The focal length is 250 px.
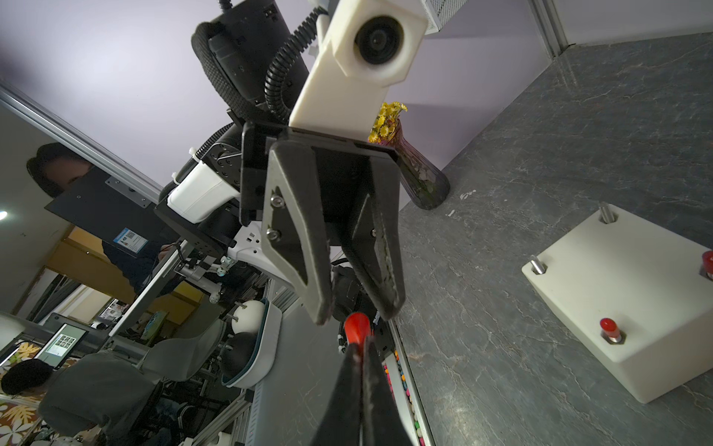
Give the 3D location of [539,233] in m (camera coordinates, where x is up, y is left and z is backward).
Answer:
(-0.026, -0.297, -0.411)

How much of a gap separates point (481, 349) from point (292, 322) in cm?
61.1

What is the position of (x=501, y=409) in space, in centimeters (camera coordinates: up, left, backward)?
(-22.7, -18.1, -31.6)

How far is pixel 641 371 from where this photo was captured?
207 millimetres

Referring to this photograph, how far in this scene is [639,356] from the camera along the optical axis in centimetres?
19.5

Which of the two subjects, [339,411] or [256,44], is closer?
[339,411]

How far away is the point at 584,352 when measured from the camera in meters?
0.293

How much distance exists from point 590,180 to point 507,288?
0.211 m

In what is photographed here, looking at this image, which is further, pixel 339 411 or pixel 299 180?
pixel 299 180

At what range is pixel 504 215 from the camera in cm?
47.8

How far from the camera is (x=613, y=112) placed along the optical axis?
1.440ft

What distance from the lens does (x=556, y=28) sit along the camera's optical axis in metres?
0.637

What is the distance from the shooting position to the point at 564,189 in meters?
0.424

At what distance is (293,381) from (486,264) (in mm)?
539

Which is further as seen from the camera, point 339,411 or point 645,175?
point 645,175

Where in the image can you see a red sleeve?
[357, 326]

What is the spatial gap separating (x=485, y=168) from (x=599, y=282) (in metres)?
0.401

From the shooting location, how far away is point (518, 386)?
0.317 m
